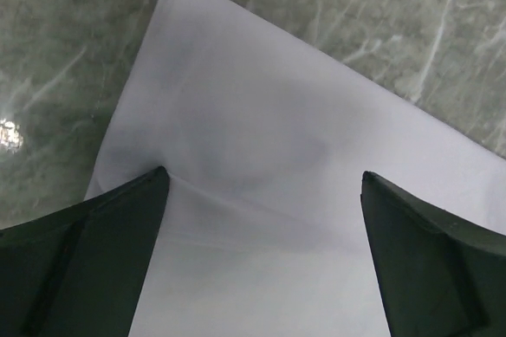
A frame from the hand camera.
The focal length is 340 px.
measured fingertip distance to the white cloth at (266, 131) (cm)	2.8
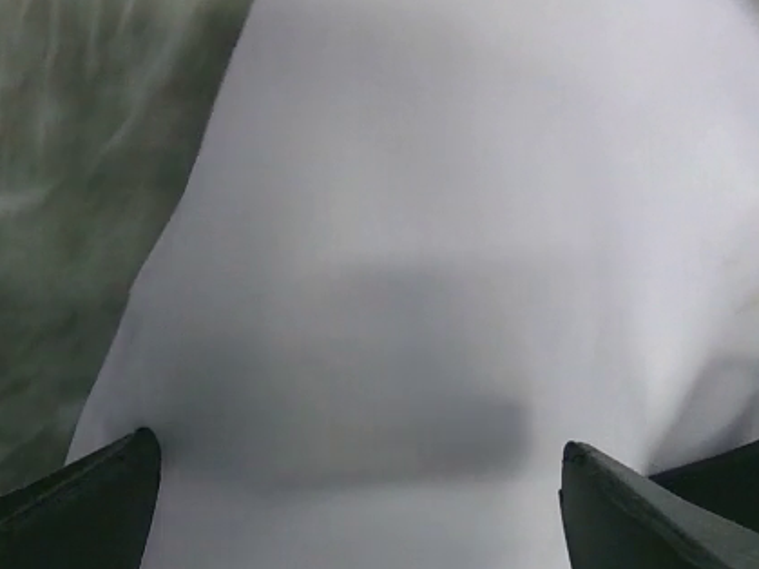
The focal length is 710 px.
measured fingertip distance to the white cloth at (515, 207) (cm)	7.7
